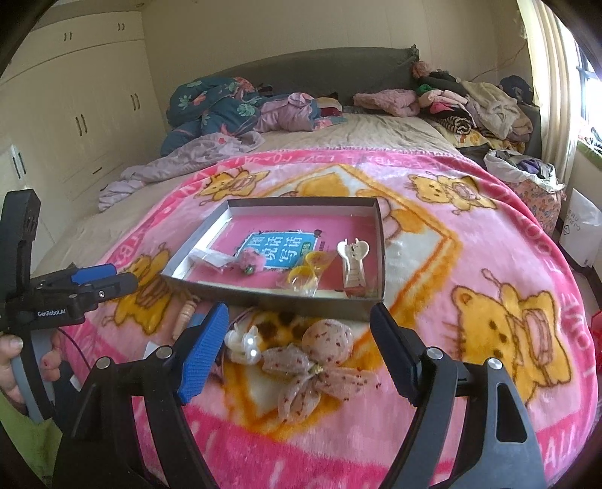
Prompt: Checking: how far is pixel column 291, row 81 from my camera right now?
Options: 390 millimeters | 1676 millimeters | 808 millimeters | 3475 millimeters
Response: 1676 millimeters

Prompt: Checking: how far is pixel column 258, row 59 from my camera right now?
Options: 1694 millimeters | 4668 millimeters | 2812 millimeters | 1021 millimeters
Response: 1694 millimeters

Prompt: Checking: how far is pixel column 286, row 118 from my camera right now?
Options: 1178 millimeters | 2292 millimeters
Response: 1178 millimeters

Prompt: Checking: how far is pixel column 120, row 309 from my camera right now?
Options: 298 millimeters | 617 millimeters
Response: 298 millimeters

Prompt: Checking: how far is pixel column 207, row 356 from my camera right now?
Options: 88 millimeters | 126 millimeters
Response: 88 millimeters

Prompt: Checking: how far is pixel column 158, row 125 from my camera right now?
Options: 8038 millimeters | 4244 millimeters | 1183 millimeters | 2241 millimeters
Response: 2241 millimeters

